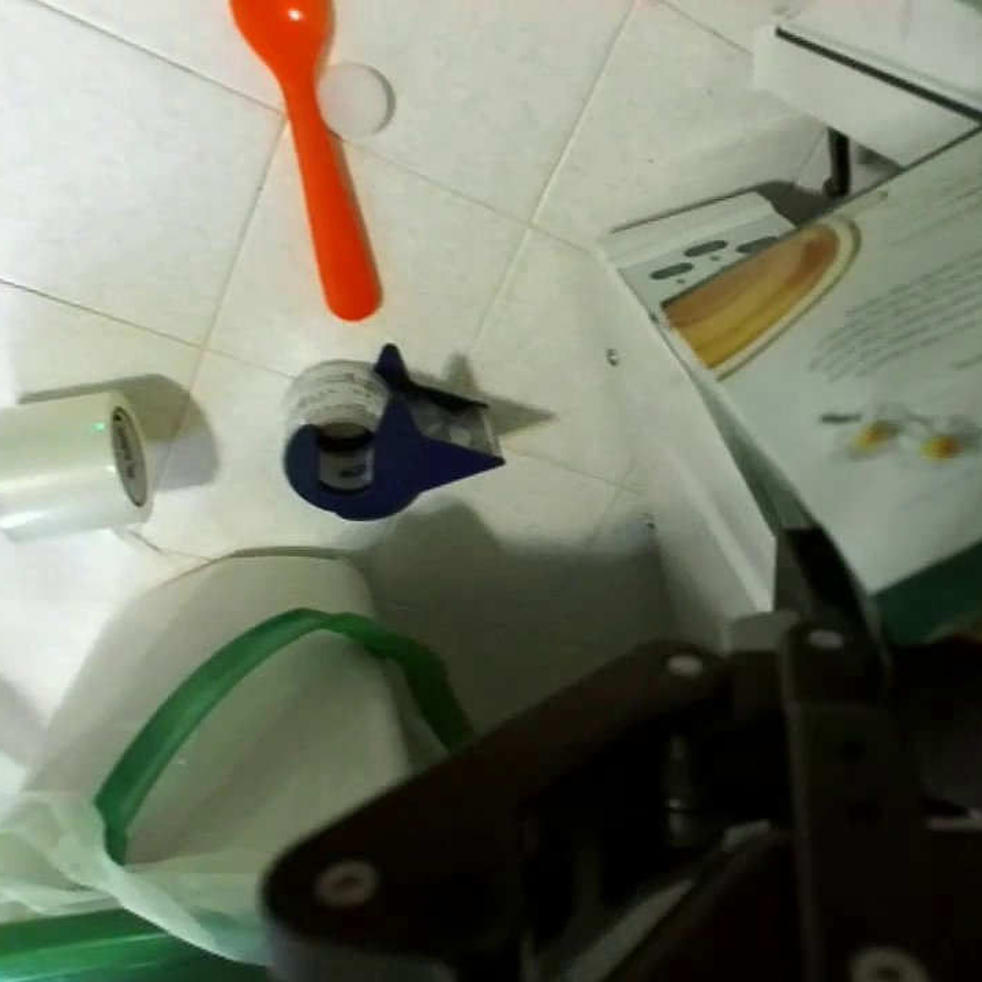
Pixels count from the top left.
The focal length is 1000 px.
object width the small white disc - 2.9 cm
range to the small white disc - 40.1 cm
